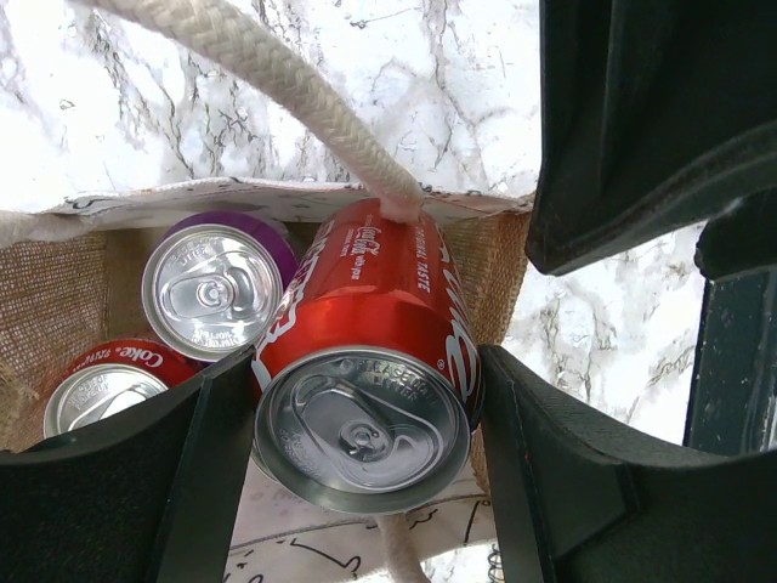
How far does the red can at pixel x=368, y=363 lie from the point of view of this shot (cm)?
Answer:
The red can at pixel x=368, y=363 lies at roughly 10.9 centimetres from the camera.
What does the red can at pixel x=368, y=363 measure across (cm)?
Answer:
For the red can at pixel x=368, y=363, the width is 5.6 centimetres.
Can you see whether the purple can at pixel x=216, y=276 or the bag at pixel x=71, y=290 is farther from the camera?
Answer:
Of the purple can at pixel x=216, y=276 and the bag at pixel x=71, y=290, the one farther from the camera is the bag.
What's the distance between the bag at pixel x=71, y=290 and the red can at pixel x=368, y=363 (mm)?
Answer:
The actual distance between the bag at pixel x=71, y=290 and the red can at pixel x=368, y=363 is close to 197 millimetres.
